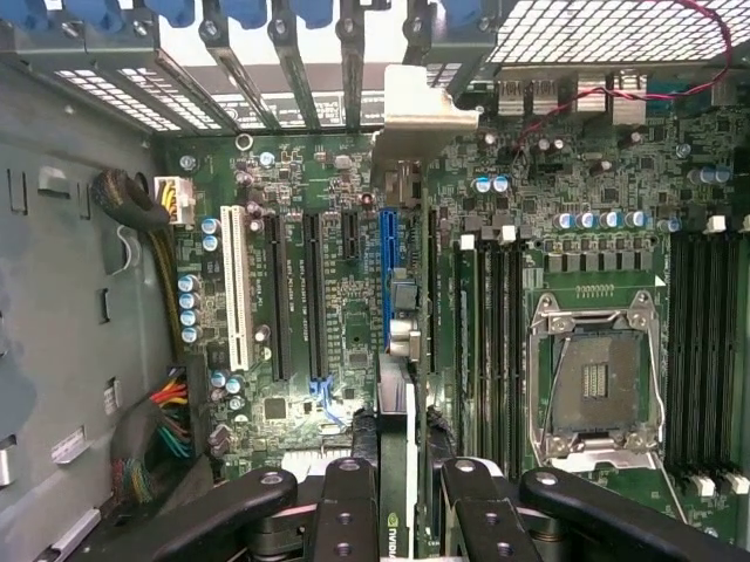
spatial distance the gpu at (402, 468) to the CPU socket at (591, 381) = 7.1 inches
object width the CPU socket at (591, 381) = 2.9 inches
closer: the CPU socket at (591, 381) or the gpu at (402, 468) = The gpu
